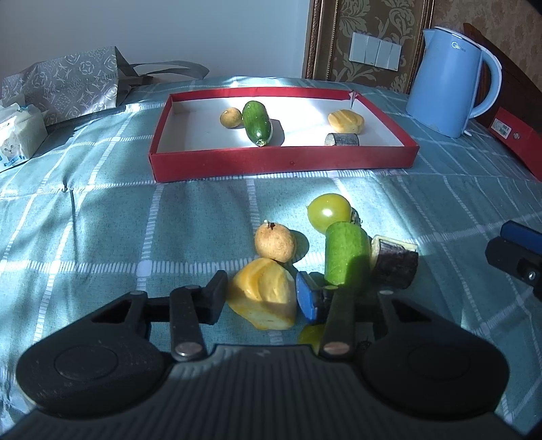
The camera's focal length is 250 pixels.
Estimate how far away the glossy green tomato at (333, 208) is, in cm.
19.9
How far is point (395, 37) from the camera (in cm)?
52.8
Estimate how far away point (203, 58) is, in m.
0.59
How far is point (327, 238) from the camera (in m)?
0.17
